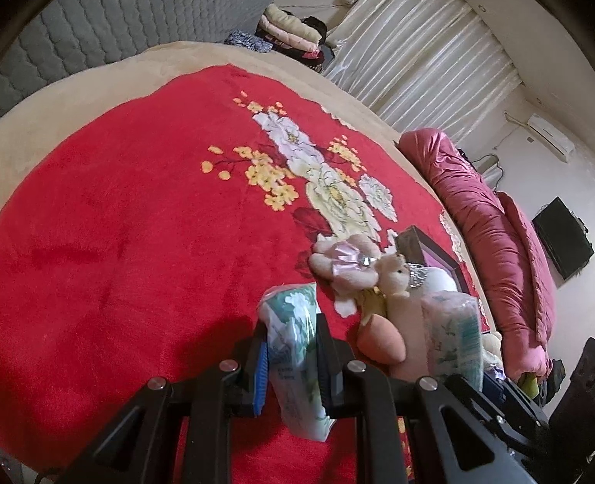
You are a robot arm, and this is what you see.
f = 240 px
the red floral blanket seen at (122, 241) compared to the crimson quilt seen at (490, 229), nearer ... The red floral blanket
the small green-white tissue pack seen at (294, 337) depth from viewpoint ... 9 centimeters
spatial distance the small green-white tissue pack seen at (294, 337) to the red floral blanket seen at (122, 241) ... 13 centimeters
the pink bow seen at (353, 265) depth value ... 22 centimeters
